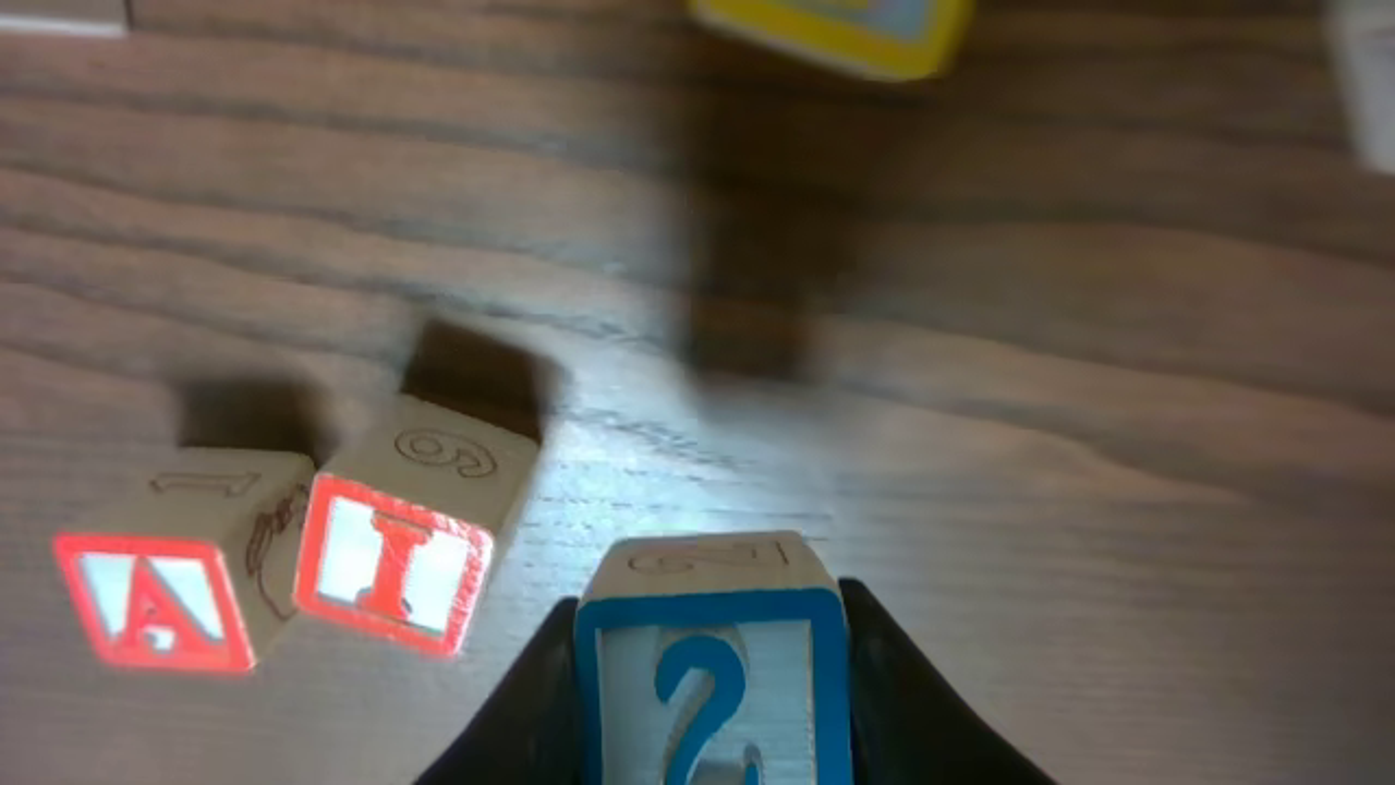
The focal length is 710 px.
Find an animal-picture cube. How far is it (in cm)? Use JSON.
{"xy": [419, 491], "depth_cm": 11.4}
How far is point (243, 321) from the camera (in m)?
0.132
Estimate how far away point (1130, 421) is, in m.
0.130
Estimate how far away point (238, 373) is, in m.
0.136
